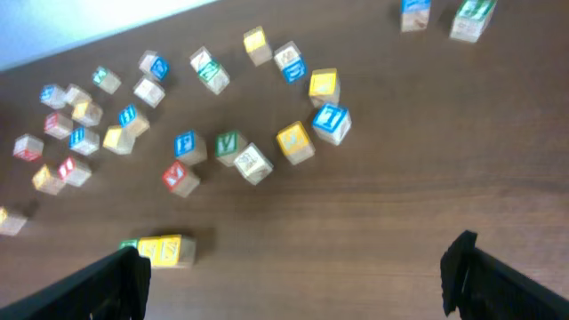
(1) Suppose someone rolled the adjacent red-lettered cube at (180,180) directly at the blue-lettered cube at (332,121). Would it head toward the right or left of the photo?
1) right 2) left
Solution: 1
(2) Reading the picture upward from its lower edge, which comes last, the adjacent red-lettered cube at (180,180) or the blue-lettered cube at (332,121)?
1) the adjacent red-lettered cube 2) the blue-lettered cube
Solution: 2
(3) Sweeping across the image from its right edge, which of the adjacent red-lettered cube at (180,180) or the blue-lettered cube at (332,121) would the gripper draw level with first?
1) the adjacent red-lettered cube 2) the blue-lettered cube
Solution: 2
